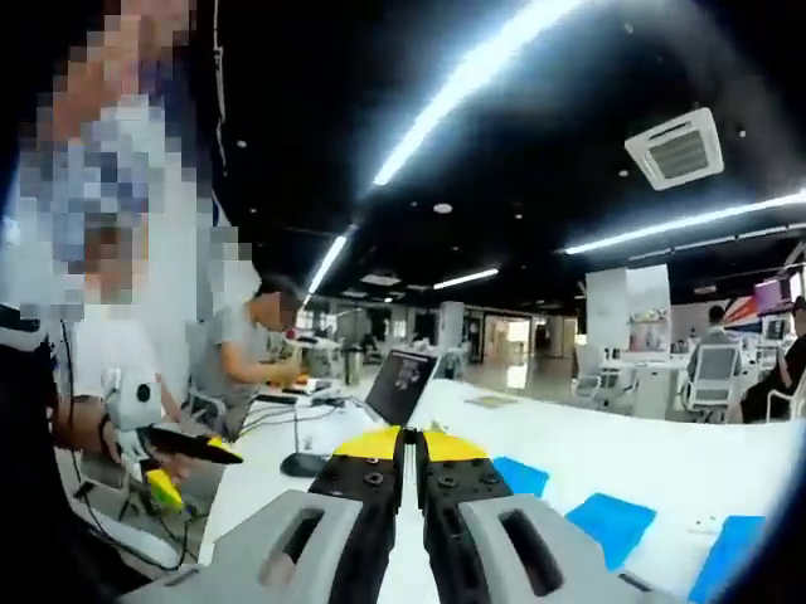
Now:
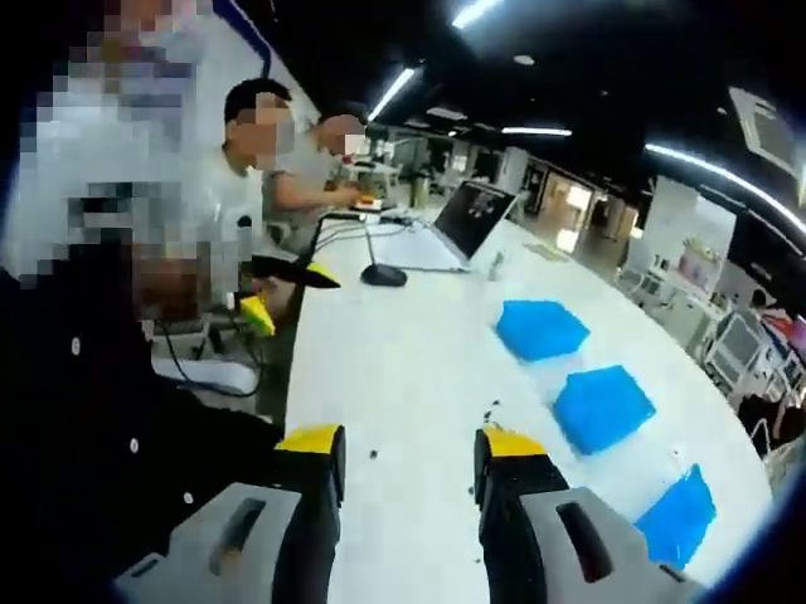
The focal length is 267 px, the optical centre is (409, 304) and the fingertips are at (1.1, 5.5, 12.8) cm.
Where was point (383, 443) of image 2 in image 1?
out of view
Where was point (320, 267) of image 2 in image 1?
[227, 445]
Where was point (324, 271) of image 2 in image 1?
[224, 446]
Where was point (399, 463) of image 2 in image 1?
out of view
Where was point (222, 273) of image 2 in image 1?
[122, 439]
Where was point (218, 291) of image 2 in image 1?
[125, 459]
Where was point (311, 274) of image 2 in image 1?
[214, 450]
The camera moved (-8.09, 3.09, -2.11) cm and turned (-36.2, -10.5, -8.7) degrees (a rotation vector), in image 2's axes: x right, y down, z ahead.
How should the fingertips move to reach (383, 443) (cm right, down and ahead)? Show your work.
Match in image 1: out of view, so can't triangulate
Estimated depth ≈ 26.1 cm
Right of the camera ≈ -2.9 cm
Down from the camera ≈ 15.2 cm
Offset = (right, down, depth) − fingertips = (-2.9, 15.2, 26.1) − (1.1, 5.5, 12.8) = (-4.0, 9.7, 13.3) cm
Is that point where the fingertips would close? no
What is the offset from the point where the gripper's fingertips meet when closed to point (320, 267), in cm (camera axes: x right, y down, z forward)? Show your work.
Match in image 1: (227, 445)
Lens distortion: too large to triangulate
Estimated depth ≈ 32.0 cm
Right of the camera ≈ -11.2 cm
Down from the camera ≈ -4.6 cm
Offset = (right, down, depth) − fingertips = (-11.2, -4.6, 32.0) − (1.1, 5.5, 12.8) = (-12.3, -10.1, 19.2) cm
Is that point where the fingertips would close? no
